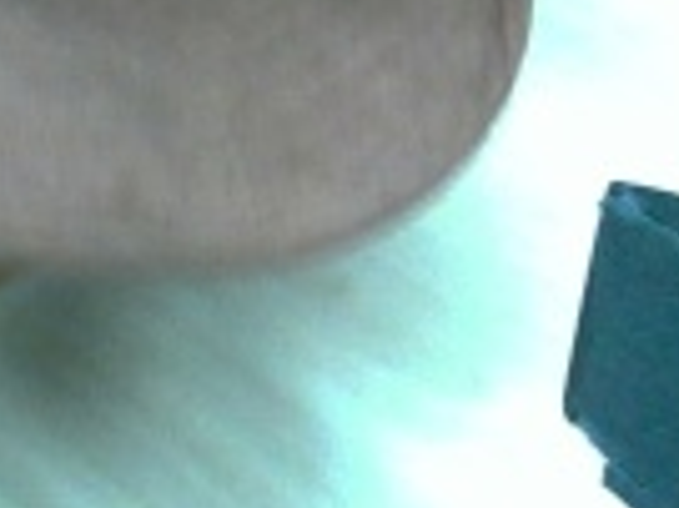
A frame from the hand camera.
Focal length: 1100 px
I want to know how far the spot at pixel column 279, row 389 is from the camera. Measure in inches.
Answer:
11.0
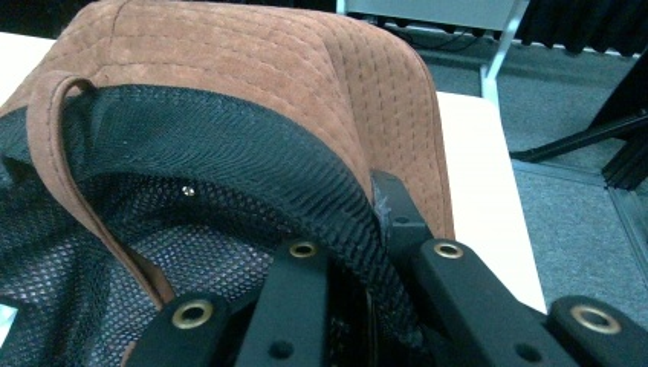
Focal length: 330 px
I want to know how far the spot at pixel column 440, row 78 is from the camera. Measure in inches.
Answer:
64.7
